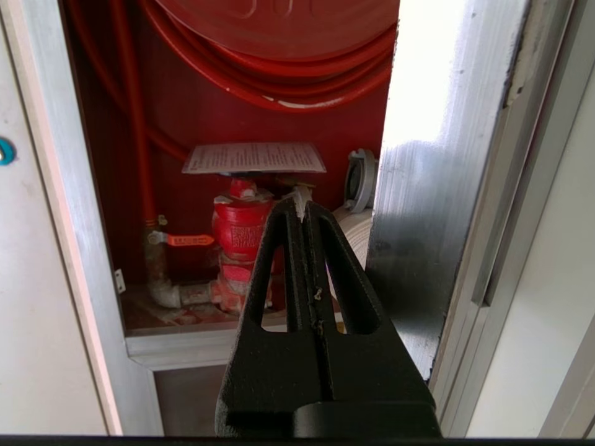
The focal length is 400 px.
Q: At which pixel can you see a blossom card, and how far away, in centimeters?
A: This image doesn't seem to have a blossom card in it.
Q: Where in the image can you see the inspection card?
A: (253,158)
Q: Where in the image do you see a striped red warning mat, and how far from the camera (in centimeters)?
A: I can't tell, because I don't see any striped red warning mat.
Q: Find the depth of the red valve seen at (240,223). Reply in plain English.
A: The camera is separated from the red valve seen at (240,223) by 62.1 cm.
